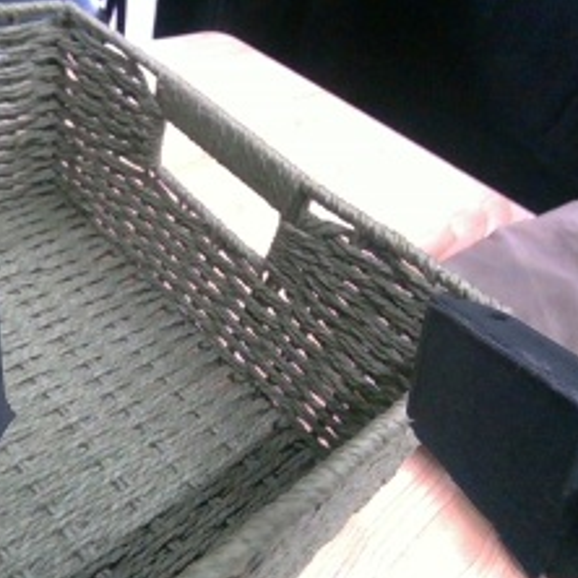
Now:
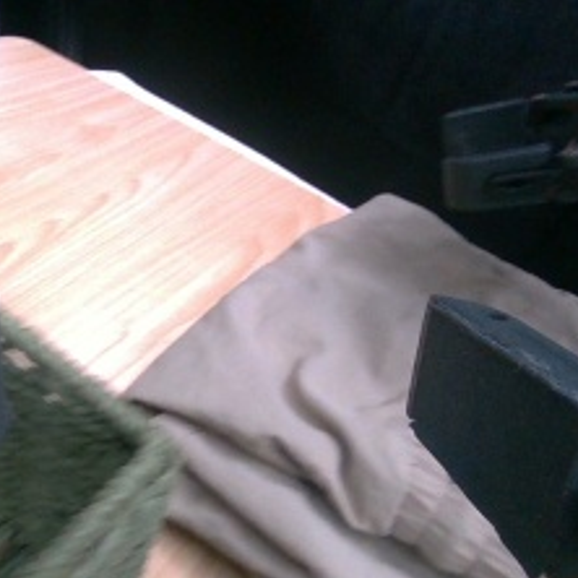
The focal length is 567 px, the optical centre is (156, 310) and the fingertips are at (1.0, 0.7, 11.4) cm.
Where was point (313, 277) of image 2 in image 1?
[514, 265]
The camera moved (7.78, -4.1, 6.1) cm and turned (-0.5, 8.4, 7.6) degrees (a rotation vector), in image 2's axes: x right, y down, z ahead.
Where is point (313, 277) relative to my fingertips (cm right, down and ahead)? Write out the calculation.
Same point in image 1: (514, 265)
Lens distortion: small
Without the rotation = (514, 265) rotated by (0.5, -8.4, -7.6) degrees = (399, 225)
Shift in x = 399 - 313 = 86 px
Pixels from centre = 399 - 156 = 243 px
Depth = (focal length * move right - pixels from centre * move ahead) / shift = (567 * 7.78 - 243 * 6.1) / 86 = (4411.26 - 1482.3) / 86 = 2928.96 / 86 = 34.1 cm
Right of the camera = (x - centre x) * depth / focal length = (313 - 156) * 34.1 / 567 = 9.4 cm
Down from the camera = (y - centre y) * depth / focal length = (277 - 310) * 34.1 / 567 = -2.0 cm
From the fingertips = (right, down, depth) - fingertips = (9.4, -2.0, 34.1) - (1.0, 0.7, 11.4) = (8.4, -2.7, 22.7) cm
Between the fingers? no
